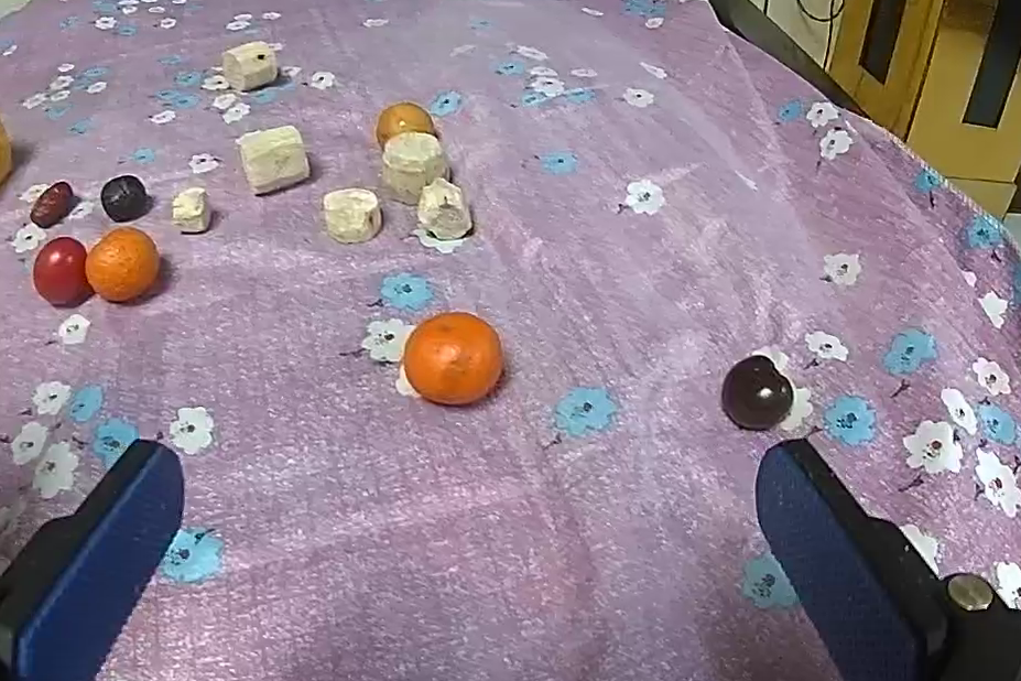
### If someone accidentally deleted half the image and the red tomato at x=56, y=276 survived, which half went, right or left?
right

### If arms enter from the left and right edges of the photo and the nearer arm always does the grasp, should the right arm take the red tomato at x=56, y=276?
no

